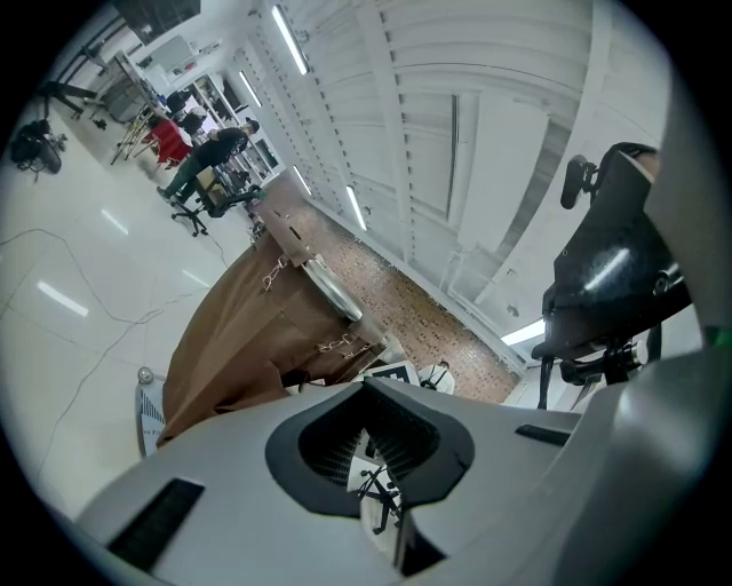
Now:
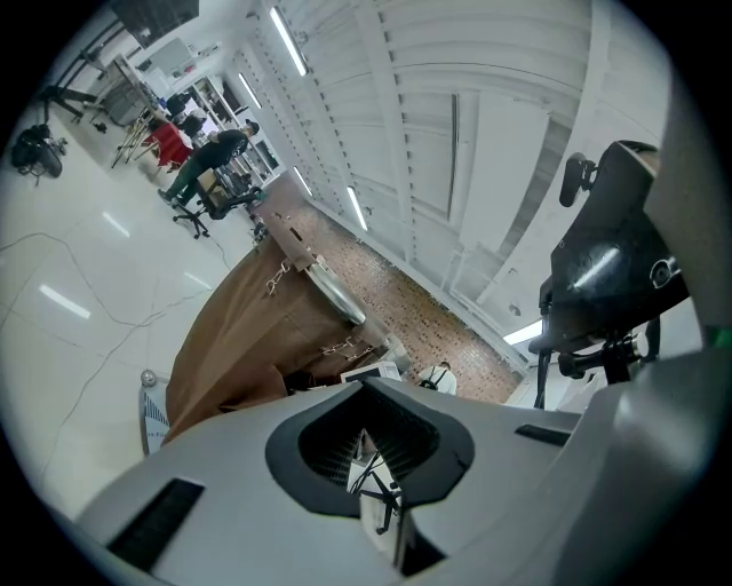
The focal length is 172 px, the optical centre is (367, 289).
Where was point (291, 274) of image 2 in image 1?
[287, 269]
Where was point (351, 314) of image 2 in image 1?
[348, 310]
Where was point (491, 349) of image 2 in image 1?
[489, 350]
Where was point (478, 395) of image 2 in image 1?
[476, 395]
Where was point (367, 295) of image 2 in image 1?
[366, 295]
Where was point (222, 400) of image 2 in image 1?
[219, 398]
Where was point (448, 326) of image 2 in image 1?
[446, 327]
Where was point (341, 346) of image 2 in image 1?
[337, 343]
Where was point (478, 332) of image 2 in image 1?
[476, 333]
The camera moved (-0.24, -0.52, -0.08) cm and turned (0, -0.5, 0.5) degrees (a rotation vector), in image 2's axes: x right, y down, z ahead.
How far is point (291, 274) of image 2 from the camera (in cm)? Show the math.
In image 1: (287, 269)
Lens distortion: small
With the camera's turn undone = (287, 269) rotated by (0, 0.5, -0.5) degrees = (289, 270)
Shift in y = 270 − 274 = -4 px, too small to triangulate
Estimated depth ≈ 25.6 cm
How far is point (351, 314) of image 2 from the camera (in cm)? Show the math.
In image 1: (348, 310)
Lens distortion: small
With the camera's turn undone = (348, 310) rotated by (0, 0.5, -0.5) degrees = (350, 310)
Shift in y = 310 − 314 = -4 px, too small to triangulate
Estimated depth ≈ 26.6 cm
